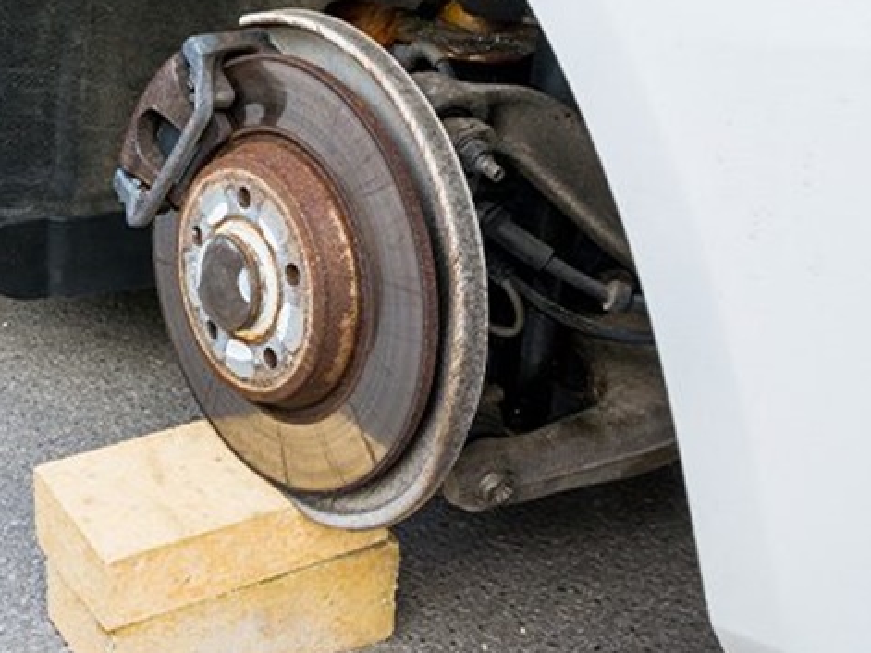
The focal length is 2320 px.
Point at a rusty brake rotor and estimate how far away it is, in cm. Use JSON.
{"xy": [313, 261], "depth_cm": 145.6}
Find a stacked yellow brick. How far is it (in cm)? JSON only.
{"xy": [196, 566], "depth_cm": 153.8}
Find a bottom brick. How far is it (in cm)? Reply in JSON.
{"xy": [233, 626], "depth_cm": 157.2}
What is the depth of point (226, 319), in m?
1.507
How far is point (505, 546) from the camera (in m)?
1.778
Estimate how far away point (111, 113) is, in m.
1.882
